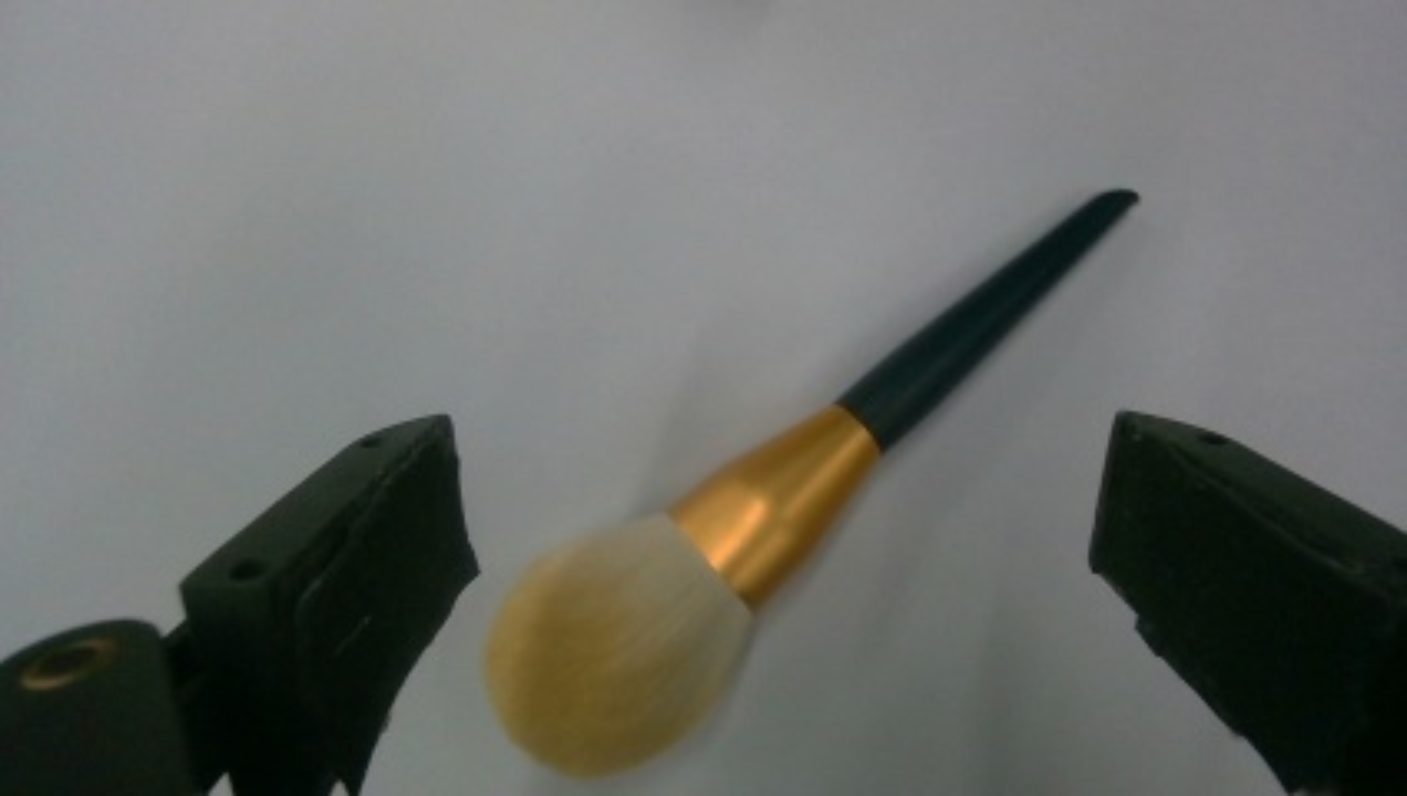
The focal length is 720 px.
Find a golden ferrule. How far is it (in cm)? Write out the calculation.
Location: (758, 512)
Endpoints: (711, 560), (852, 419)
Span in pixels = sqrt((852 - 711)^2 + (560 - 419)^2) = 199 px
Real span: about 4.4 cm
Depth = focal length * real span / span in pixels = 720 * 4.4 / 199 = 15.9 cm
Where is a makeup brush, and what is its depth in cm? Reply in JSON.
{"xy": [618, 638], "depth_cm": 13.5}
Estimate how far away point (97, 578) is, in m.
0.170
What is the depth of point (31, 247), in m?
0.188
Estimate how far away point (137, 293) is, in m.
0.185
